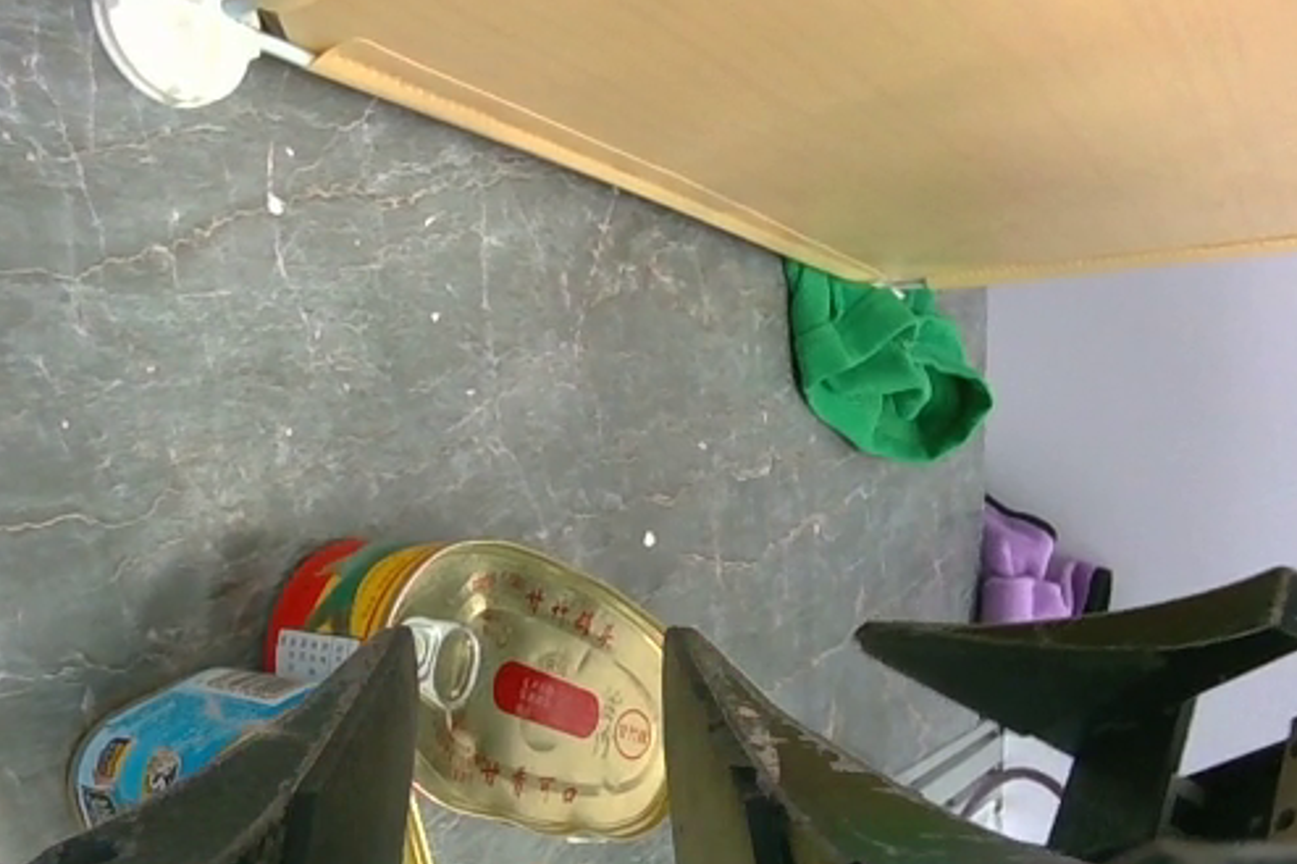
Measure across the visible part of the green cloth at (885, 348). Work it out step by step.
Actual size ≈ 8.3 cm
Edges: (864, 447), (897, 293)
Size in pixels = √((897 − 864)² + (447 − 293)²) = 157 px
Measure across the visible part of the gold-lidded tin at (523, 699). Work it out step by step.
Actual size ≈ 7.7 cm
Edges: (521, 546), (525, 824)
Size in pixels = √((525 − 521)² + (824 − 546)²) = 278 px
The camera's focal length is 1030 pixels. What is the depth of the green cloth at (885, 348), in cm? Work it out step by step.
Distance = focal length × actual size ÷ size in pixels = 1030 × 8.3 ÷ 157 = 54.5 cm
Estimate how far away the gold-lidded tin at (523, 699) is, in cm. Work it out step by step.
Distance = focal length × actual size ÷ size in pixels = 1030 × 7.7 ÷ 278 = 28.5 cm
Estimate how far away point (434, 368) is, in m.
0.301
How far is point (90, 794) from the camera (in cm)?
20.8
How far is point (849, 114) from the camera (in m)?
0.281
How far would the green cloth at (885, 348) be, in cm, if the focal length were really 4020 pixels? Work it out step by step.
Distance = focal length × actual size ÷ size in pixels = 4020 × 8.3 ÷ 157 = 212.5 cm
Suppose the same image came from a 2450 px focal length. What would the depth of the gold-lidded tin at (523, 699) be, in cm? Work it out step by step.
Distance = focal length × actual size ÷ size in pixels = 2450 × 7.7 ÷ 278 = 67.9 cm
